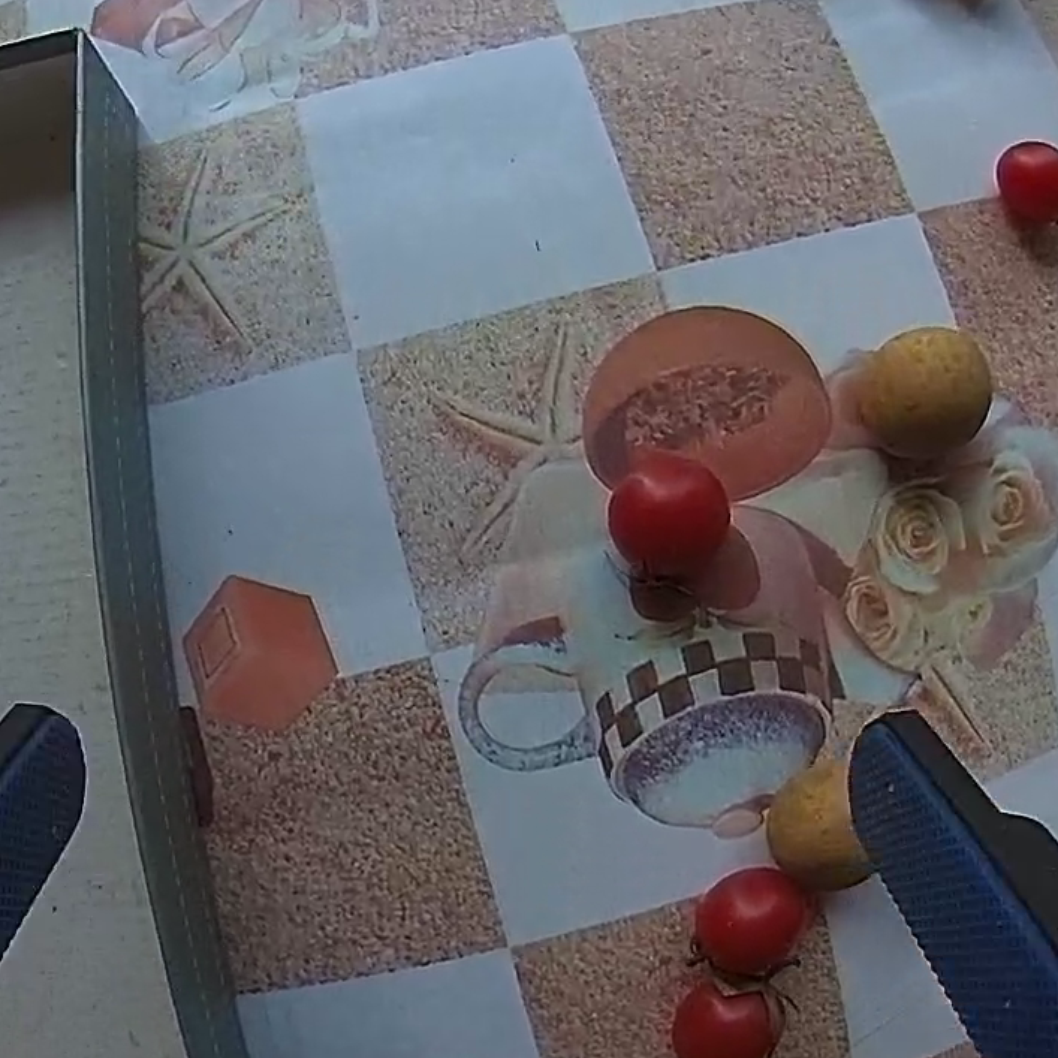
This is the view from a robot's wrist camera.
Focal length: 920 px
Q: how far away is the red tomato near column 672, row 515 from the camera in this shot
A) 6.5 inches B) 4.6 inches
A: A
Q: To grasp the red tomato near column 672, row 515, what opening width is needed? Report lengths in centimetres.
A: 2.3 centimetres
